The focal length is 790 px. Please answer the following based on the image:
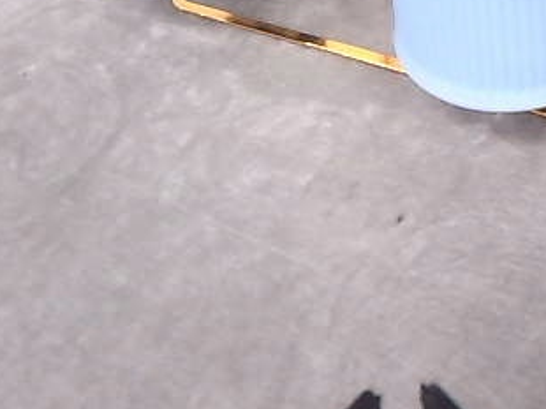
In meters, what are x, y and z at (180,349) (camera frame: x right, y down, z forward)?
(-0.032, 0.051, 0.288)

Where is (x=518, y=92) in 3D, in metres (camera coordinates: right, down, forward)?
(0.075, -0.035, 0.239)

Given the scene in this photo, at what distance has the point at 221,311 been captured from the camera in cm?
29.1

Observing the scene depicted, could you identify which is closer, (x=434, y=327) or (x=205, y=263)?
(x=434, y=327)

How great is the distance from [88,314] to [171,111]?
9.7cm

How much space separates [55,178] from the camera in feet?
1.18

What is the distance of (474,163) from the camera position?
287 millimetres

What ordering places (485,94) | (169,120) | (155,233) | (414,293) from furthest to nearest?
1. (169,120)
2. (155,233)
3. (414,293)
4. (485,94)

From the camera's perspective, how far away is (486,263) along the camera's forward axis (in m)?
0.26

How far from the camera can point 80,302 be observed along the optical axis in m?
0.32

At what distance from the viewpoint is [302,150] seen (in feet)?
1.05

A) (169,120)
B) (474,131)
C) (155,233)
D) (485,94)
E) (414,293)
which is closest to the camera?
(485,94)

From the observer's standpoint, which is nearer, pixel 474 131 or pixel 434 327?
pixel 434 327

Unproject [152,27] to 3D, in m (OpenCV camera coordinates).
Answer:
(-0.056, -0.084, 0.395)

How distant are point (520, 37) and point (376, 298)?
0.326 ft

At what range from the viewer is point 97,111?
37.4 cm

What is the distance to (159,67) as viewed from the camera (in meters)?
0.38

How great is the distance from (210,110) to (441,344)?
6.02 inches

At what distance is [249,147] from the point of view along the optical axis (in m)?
0.33

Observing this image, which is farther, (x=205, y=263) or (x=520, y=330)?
(x=205, y=263)

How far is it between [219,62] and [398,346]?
167 millimetres

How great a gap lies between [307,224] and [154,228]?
0.06 meters

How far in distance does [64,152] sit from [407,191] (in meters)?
0.16
